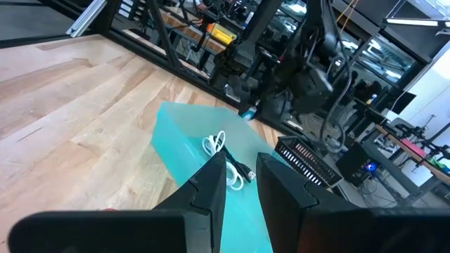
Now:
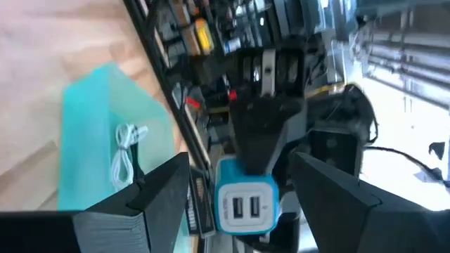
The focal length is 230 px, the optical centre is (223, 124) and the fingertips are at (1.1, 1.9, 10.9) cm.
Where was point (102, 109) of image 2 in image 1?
[181, 137]
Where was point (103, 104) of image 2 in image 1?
[180, 134]
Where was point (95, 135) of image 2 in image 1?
[187, 155]
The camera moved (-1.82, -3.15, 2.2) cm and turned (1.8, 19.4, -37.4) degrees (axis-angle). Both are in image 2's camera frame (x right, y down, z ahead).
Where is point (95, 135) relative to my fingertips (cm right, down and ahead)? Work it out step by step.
In image 1: (187, 155)
Lens distortion: small
Without the rotation = (187, 155) rotated by (-1.8, -19.4, 37.4) degrees = (89, 107)
Shift in y = 107 - 135 = -28 px
Pixels from centre = 107 - 124 = -17 px
Depth = (focal length · move down - pixels from centre · move ahead) / shift = (230 · (-3.15) - (-17) · 2.2) / (-28) = (-724.5 - (-37.4)) / (-28) = -687.1 / (-28) = 24.5 cm
Right of the camera ≈ -13.8 cm
Down from the camera ≈ 1.1 cm
Offset = (right, down, depth) - fingertips = (-13.8, 1.1, 24.5) - (1.1, 1.9, 10.9) = (-14.9, -0.8, 13.6) cm
Would the fingertips close on that exact spot? no
